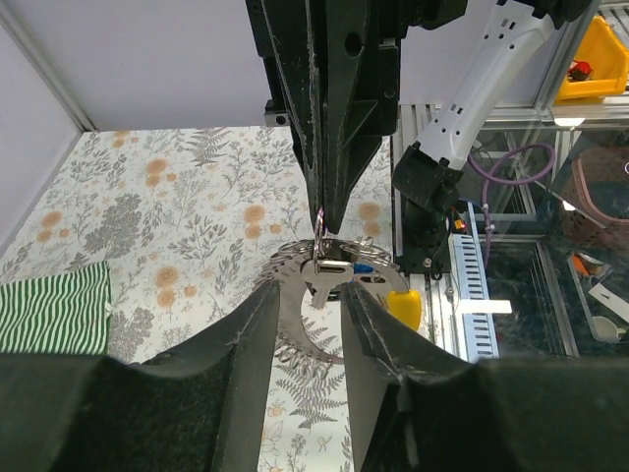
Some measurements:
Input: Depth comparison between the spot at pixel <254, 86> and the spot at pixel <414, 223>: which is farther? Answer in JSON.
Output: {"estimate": "spot at pixel <254, 86>"}
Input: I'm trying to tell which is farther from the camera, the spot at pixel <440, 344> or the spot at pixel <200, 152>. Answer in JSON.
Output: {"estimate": "spot at pixel <200, 152>"}
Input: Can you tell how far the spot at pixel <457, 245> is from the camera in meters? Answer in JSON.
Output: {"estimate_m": 0.61}
